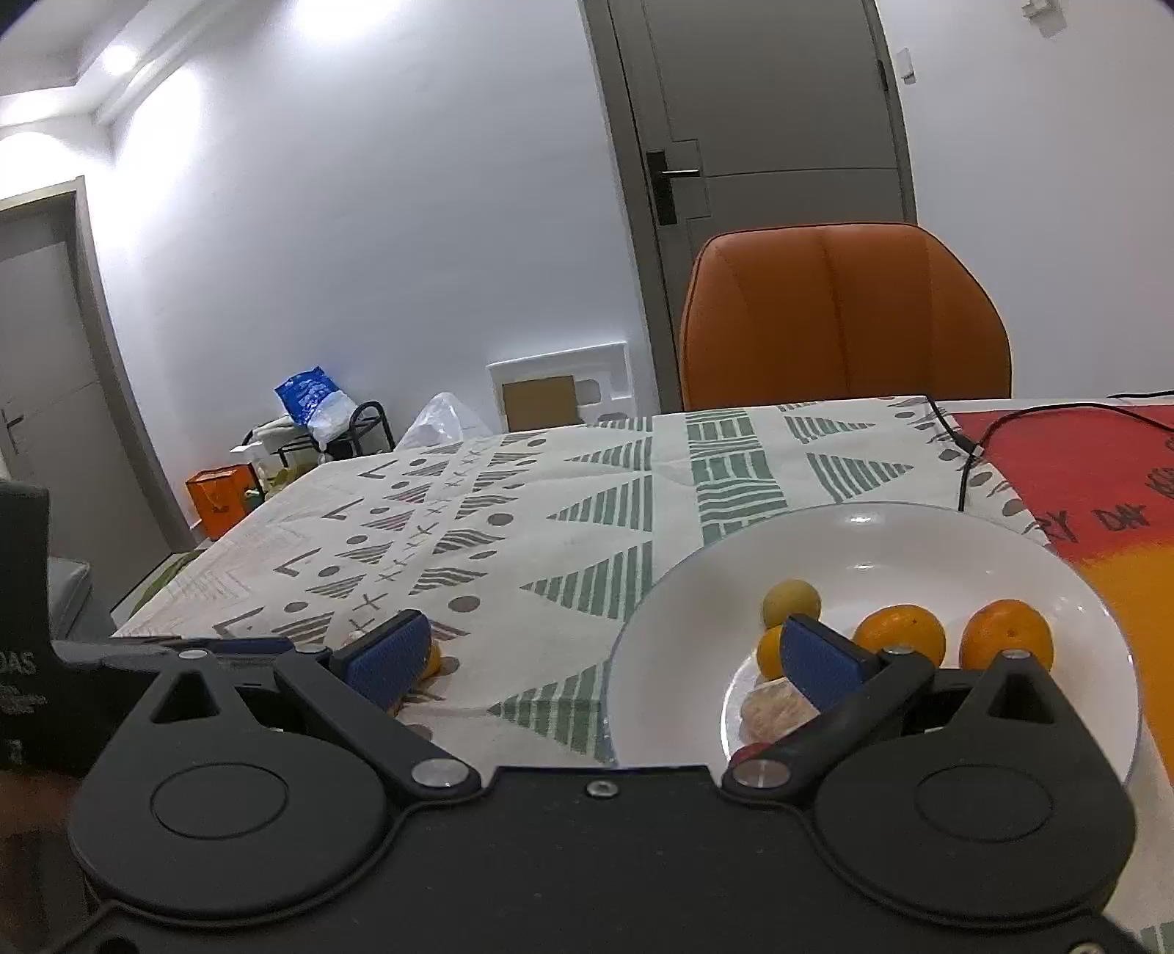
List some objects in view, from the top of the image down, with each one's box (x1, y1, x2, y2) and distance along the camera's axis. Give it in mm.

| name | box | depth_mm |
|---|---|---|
| gray door | [609, 0, 913, 330] | 1291 |
| orange leather chair | [679, 224, 1011, 409] | 678 |
| blue plastic package | [275, 366, 340, 426] | 1736 |
| brown cardboard piece | [502, 376, 581, 432] | 1755 |
| clear plastic bag | [396, 392, 492, 450] | 1672 |
| orange box | [186, 465, 256, 540] | 2081 |
| white plate | [603, 503, 1140, 780] | 210 |
| orange fruit | [959, 600, 1054, 670] | 158 |
| orange fruit | [853, 605, 946, 666] | 175 |
| orange fruit | [756, 625, 783, 681] | 206 |
| beige lumpy object | [740, 677, 819, 743] | 181 |

